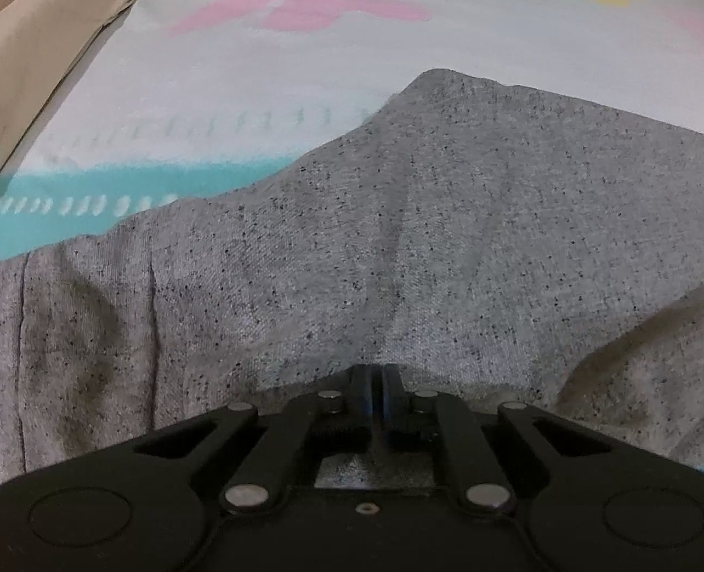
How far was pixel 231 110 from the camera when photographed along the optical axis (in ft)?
0.863

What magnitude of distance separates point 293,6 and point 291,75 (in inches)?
5.26

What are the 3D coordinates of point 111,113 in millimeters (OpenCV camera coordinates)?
(-201, -142, 277)

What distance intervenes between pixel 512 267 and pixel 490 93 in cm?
12.0

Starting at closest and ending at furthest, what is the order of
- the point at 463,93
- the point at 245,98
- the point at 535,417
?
1. the point at 535,417
2. the point at 463,93
3. the point at 245,98

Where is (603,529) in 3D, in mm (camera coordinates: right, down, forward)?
(37, 37, 45)

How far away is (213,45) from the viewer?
1.028 ft

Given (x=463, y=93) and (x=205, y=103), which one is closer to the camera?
(x=463, y=93)

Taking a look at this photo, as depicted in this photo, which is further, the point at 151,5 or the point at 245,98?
the point at 151,5

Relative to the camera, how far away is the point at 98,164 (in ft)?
0.814

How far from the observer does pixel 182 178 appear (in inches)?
9.19

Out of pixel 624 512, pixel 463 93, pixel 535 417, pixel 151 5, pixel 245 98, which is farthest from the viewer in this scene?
pixel 151 5

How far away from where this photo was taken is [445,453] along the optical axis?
0.074m

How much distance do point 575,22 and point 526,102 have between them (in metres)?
0.229

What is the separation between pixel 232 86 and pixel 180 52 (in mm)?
102

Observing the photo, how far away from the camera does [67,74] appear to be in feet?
1.064

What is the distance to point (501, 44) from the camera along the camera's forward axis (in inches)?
11.67

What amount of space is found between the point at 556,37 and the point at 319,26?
8.84 inches

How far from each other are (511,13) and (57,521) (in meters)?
0.468

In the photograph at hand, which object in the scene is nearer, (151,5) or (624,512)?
(624,512)

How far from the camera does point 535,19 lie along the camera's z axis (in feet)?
1.056

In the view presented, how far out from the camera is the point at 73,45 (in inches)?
12.53

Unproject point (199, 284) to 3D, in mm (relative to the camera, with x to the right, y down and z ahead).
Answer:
(-60, -1, 155)
